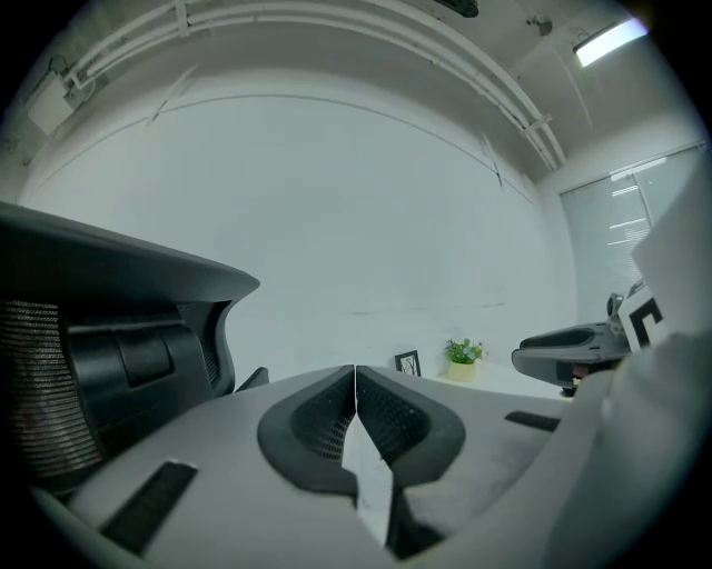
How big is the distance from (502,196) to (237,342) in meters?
1.917

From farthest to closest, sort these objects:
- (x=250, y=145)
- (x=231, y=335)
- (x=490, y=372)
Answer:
(x=490, y=372) > (x=250, y=145) > (x=231, y=335)

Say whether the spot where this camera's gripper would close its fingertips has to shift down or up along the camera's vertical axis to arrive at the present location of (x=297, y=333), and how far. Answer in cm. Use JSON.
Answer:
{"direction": "down", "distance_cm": 11.1}

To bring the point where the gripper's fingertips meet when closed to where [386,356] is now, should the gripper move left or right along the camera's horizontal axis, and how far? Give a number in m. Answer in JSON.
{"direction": "right", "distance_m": 0.110}

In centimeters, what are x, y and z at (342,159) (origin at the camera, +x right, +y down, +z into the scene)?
(-5.8, -54.3, 62.9)

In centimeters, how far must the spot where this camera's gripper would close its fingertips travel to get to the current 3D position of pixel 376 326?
51.0

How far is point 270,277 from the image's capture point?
1.700 feet

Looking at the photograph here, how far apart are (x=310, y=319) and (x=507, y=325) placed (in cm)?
121.0

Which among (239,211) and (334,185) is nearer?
(239,211)

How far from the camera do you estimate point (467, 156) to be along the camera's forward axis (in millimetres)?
936

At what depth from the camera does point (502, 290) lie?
0.871 m

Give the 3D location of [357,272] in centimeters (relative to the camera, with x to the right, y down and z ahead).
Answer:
(0.8, -4.2, 60.4)

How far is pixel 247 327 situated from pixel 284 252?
10.81 inches

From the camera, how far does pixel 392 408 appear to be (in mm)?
72

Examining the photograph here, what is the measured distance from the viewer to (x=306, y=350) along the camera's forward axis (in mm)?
528

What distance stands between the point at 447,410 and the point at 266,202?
0.688 metres

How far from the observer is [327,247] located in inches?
22.87

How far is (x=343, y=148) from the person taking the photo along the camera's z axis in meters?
0.636

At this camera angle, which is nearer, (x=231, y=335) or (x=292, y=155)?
(x=231, y=335)

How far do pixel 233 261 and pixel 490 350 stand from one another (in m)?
1.318

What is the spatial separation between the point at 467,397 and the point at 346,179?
751 millimetres

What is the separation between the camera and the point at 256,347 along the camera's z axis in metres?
0.483

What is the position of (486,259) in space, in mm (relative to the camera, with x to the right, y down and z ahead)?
(775, -147, 842)

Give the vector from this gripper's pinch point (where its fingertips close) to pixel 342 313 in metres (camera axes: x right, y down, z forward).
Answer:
(-0.054, 0.050, 0.464)

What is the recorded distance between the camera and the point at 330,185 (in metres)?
0.605

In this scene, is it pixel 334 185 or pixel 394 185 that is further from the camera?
pixel 394 185

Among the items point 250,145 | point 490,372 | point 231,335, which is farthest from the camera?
point 490,372
